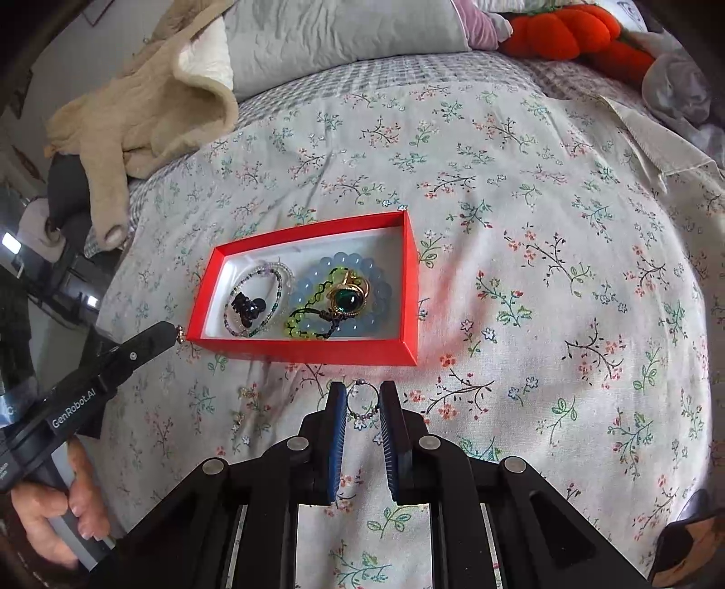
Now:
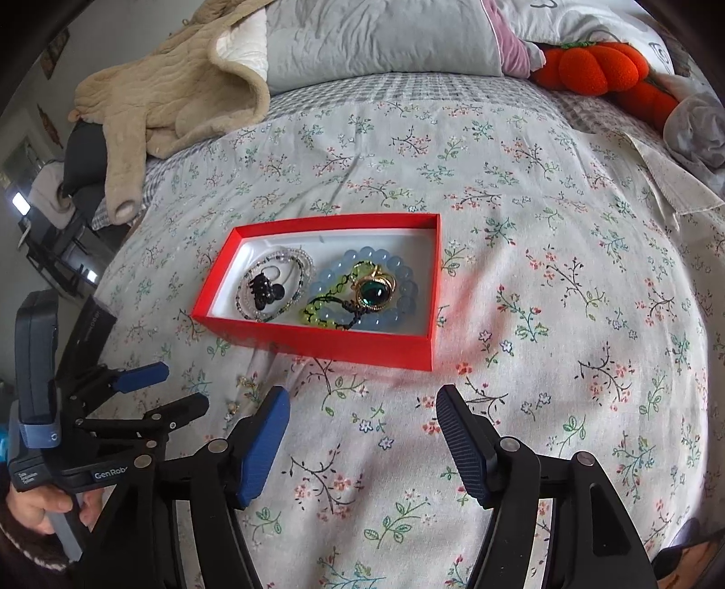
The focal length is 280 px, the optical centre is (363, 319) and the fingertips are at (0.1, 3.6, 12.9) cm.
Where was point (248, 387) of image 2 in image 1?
[249, 397]
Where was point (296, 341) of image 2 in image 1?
[284, 352]
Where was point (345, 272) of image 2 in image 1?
[321, 281]
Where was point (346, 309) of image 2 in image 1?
[324, 318]
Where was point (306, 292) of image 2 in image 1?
[288, 304]
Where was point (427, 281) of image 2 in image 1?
[399, 280]
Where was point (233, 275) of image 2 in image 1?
[220, 294]
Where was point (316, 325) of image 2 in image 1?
[297, 338]
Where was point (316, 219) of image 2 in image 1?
[290, 230]
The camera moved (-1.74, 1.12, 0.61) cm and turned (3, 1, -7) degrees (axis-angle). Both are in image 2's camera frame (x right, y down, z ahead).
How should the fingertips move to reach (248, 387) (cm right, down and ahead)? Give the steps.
In image 1: (249, 397)
Lens distortion: too large to triangulate
Depth ≈ 21.6 cm
Right of the camera ≈ -9.7 cm
Down from the camera ≈ 5.7 cm
From the fingertips = (right, down, depth) - fingertips = (-9.7, 5.7, 21.6) - (0.1, 3.6, 12.9) = (-9.8, 2.1, 8.7) cm
Between the fingers? no
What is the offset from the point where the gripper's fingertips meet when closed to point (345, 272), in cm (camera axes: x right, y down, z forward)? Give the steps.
In image 1: (321, 281)
Lens distortion: small
With the camera's turn undone = (321, 281) rotated by (-3, -1, 7) degrees = (320, 291)
Disparity in x = 320 - 345 = -25 px
Pixels from centre = 320 - 363 = -43 px
Depth = (focal length × move right - pixels from centre × move ahead) / disparity = (280 × (-1.74) - (-43) × 0.61) / (-25) = (-487.2 - (-26.23)) / (-25) = -460.97 / (-25) = 18.4 cm
Right of the camera = (x - centre x) × depth / focal length = (345 - 363) × 18.4 / 280 = -1.2 cm
Down from the camera = (y - centre y) × depth / focal length = (272 - 319) × 18.4 / 280 = -3.1 cm
From the fingertips = (right, down, depth) - fingertips = (-1.2, -3.1, 18.4) - (0.1, 3.6, 12.9) = (-1.3, -6.7, 5.5) cm
Between the fingers? no
